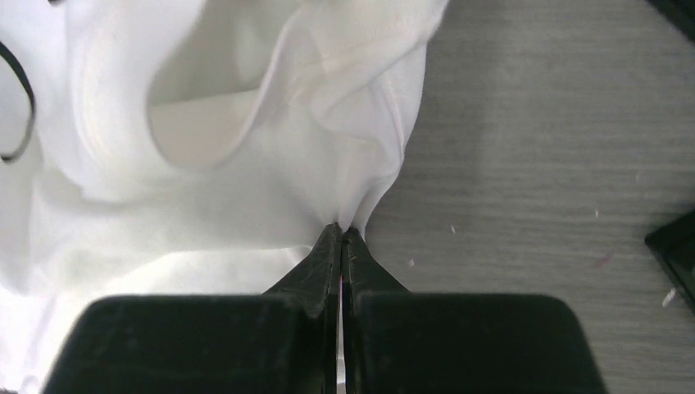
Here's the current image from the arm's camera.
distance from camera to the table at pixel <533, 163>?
~5.4 inches
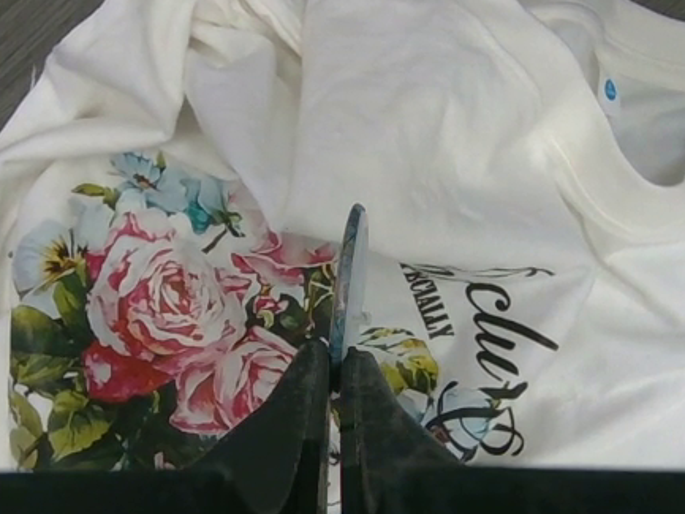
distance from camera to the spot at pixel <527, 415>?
~11.6 inches
